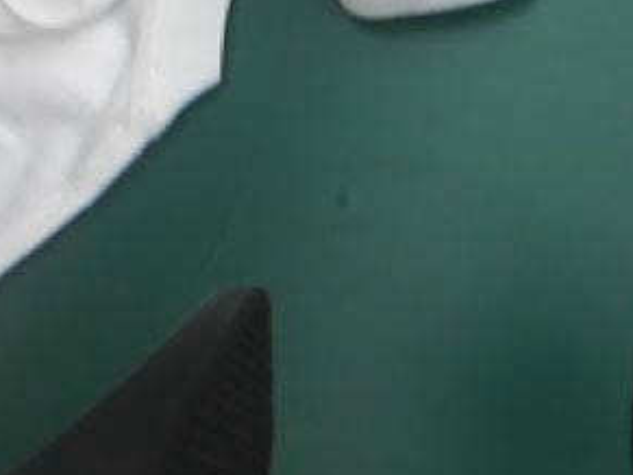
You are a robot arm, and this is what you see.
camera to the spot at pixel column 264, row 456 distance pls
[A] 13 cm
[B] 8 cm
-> A
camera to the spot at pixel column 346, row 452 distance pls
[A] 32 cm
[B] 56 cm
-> A
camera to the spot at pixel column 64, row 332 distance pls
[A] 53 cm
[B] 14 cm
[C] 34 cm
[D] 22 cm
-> C
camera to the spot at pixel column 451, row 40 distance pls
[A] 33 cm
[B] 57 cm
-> A
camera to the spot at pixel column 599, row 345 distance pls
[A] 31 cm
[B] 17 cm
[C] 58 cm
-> A
